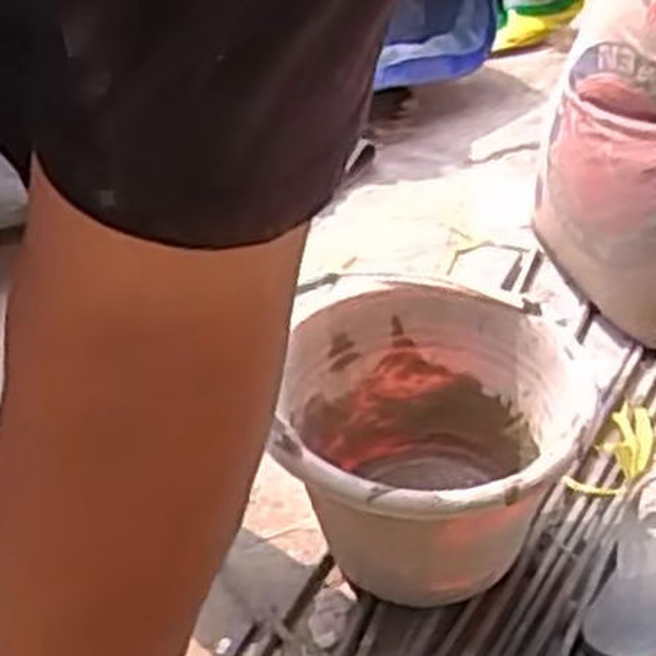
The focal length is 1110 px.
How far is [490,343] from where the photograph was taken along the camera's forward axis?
0.981 metres

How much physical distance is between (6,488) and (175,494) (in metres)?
0.064

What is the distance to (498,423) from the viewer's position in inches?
39.66

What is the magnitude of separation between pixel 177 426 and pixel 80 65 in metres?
0.106

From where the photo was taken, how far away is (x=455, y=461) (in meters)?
1.029

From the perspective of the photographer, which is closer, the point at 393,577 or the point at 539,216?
the point at 393,577

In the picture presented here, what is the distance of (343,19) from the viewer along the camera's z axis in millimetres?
268

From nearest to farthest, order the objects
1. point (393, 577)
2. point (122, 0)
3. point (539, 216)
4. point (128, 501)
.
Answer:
point (122, 0), point (128, 501), point (393, 577), point (539, 216)

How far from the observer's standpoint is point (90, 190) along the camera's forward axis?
279mm

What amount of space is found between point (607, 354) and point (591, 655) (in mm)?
415

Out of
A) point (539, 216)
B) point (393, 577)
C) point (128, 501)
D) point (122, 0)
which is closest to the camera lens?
point (122, 0)

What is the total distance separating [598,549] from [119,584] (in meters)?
0.718

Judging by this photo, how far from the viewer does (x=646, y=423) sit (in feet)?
3.609

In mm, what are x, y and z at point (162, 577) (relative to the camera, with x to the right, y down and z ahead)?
(-50, 77, 340)

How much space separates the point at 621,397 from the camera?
3.748 ft

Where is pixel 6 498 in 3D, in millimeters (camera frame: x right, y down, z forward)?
(-102, 55, 357)

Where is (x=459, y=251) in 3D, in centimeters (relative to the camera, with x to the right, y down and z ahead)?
(16.1, -9.3, 135.3)

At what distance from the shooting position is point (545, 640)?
91.9 cm

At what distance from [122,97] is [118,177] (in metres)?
0.021

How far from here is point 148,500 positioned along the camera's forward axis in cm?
32.9

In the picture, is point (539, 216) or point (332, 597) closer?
point (332, 597)

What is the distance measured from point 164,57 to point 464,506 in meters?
0.596
